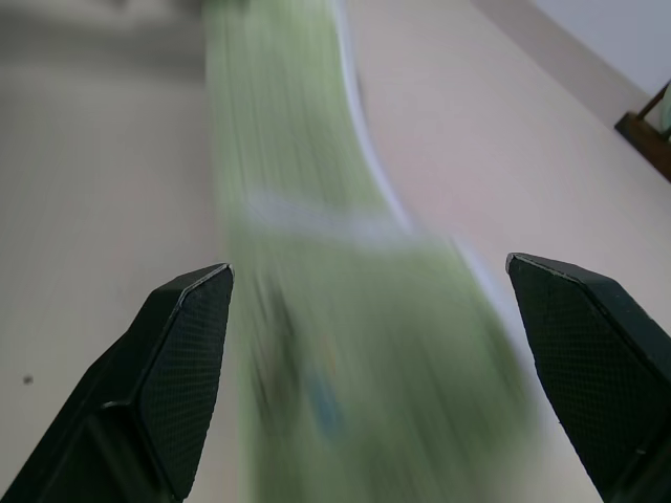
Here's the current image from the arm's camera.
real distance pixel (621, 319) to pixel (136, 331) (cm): 8
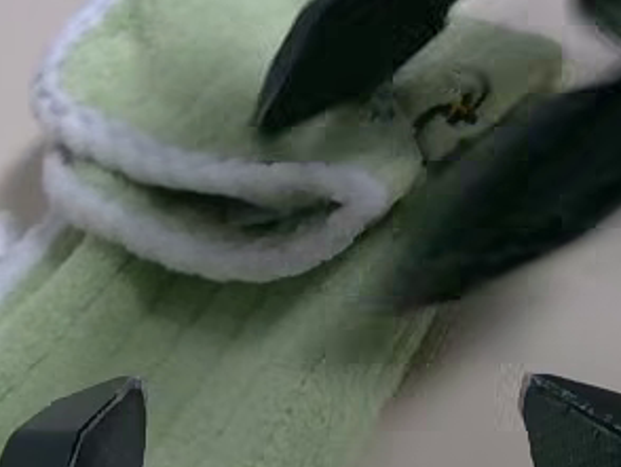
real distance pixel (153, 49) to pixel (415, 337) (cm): 10
